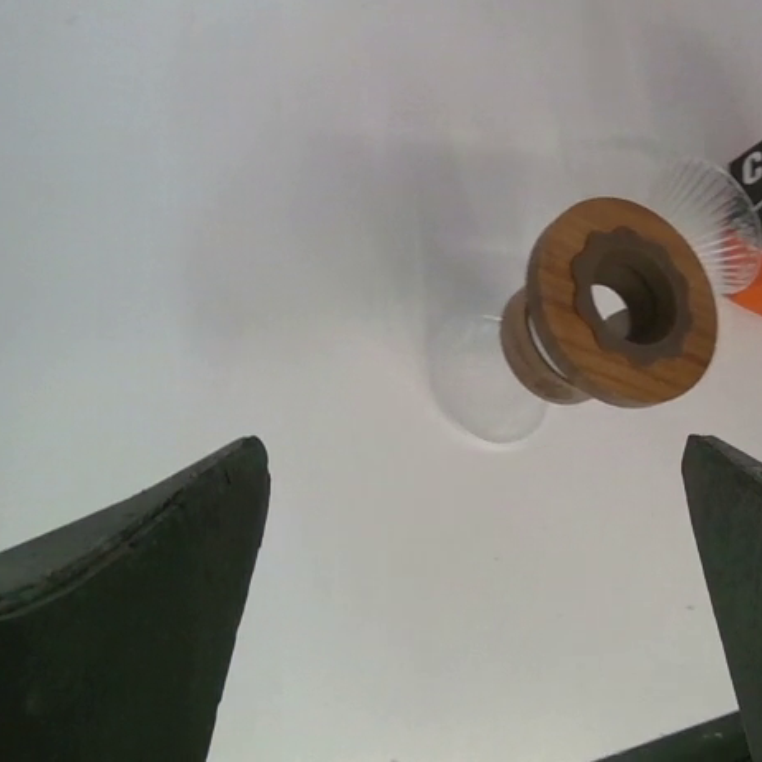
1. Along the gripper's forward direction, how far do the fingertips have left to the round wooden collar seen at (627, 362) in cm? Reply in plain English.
11.7 cm along the approach axis.
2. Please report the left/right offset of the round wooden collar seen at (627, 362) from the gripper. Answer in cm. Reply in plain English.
6.5 cm to the right, roughly.
